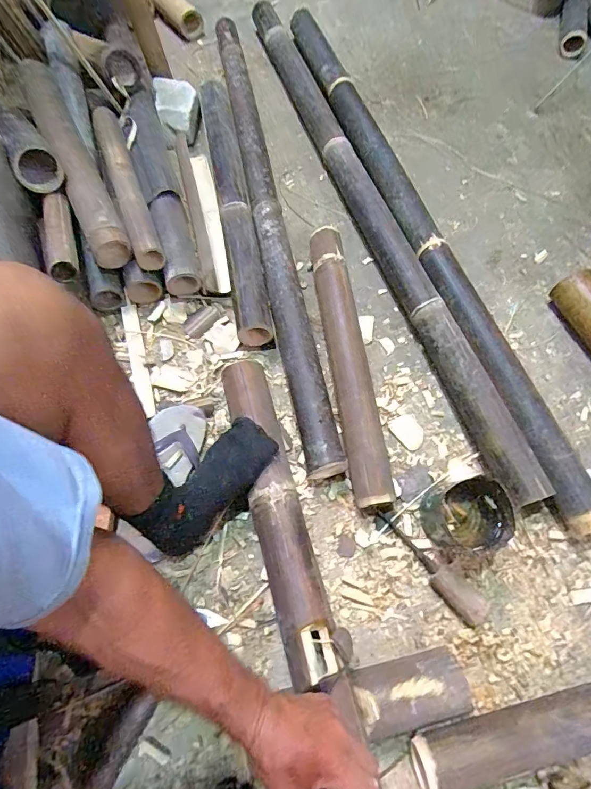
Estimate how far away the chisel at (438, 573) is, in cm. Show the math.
Edges: (380, 511), (484, 624)
True span ≈ 23.3 cm
Span in pixels = √((484 − 380)² + (624 − 511)²) = 154 px
Focal length ≈ 410 px
Depth = focal length × true span ÷ span in pixels = 410 × 23.3 ÷ 154 = 62.0 cm
